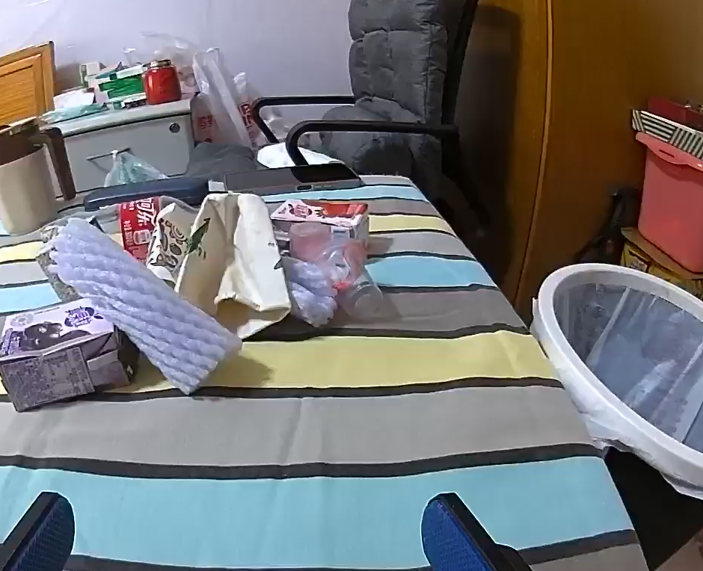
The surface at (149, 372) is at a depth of 23.6 centimetres.
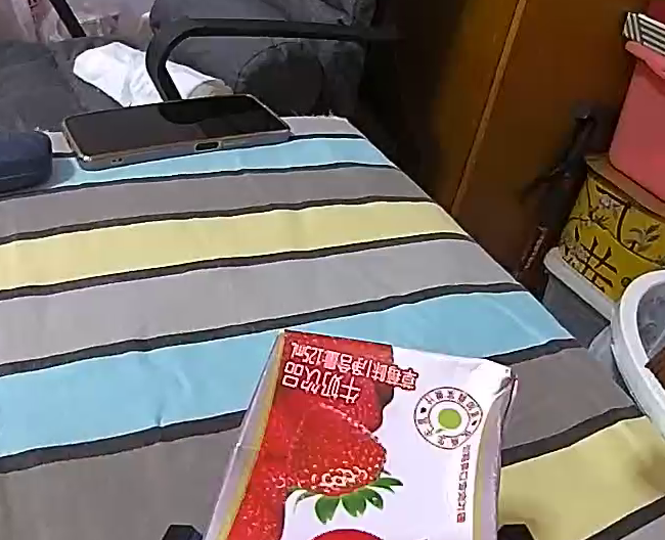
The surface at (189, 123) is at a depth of 44.8 centimetres.
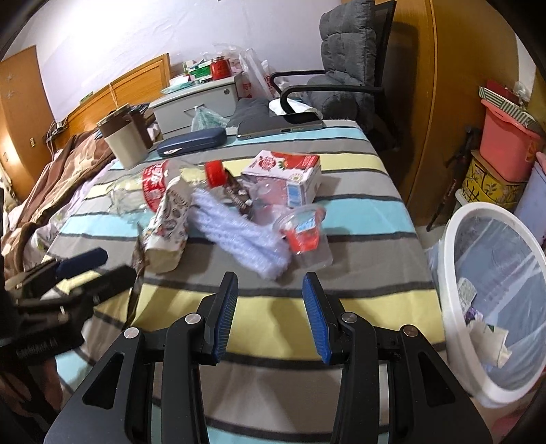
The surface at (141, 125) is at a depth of 32.2 centimetres.
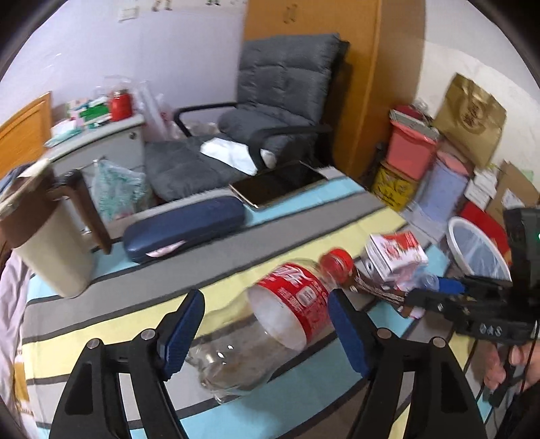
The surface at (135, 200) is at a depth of 55.7 centimetres.
